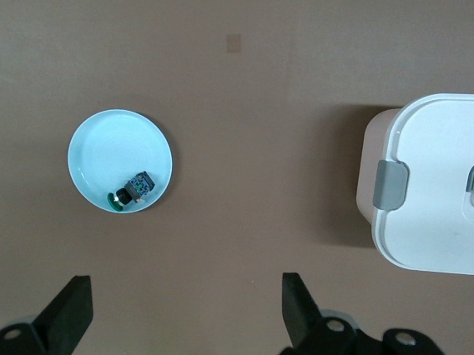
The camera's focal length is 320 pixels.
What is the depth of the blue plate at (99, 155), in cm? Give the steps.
Actual size ≈ 18.5 cm
Edges: (68, 161), (172, 161)
Apparent size = 172 - 68 = 104 px
Depth = focal length · actual size / apparent size = 320 · 18.5 / 104 = 56.9 cm
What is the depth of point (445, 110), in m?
0.388
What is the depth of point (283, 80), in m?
0.541
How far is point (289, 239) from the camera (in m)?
0.590
